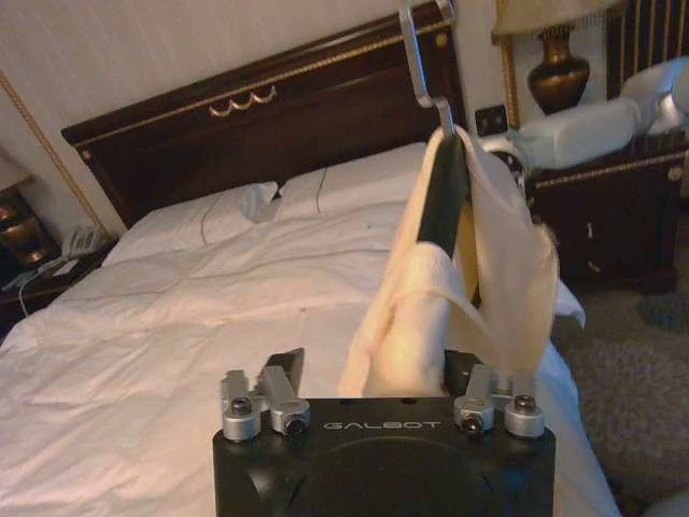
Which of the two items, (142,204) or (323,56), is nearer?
(323,56)

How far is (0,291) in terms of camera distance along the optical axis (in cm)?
220.1

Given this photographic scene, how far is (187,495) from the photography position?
784mm

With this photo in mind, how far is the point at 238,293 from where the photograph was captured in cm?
129.1

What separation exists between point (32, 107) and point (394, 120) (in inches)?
72.88

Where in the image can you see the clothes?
(474, 280)

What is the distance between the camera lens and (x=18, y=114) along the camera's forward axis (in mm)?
2197

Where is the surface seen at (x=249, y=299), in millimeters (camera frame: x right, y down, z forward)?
(-288, 107, 1259)

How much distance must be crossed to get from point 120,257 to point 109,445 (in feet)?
3.915

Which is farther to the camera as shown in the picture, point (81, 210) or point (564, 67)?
point (81, 210)

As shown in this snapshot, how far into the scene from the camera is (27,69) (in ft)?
6.784

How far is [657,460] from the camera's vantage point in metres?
1.174

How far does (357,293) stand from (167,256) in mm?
993

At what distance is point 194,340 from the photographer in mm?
1213

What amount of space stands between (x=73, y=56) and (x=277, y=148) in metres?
1.050

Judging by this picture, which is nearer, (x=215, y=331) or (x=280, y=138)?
(x=215, y=331)

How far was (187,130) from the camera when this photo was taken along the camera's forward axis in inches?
81.85

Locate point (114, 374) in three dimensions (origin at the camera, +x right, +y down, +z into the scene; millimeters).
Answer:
(-661, 315, 1202)
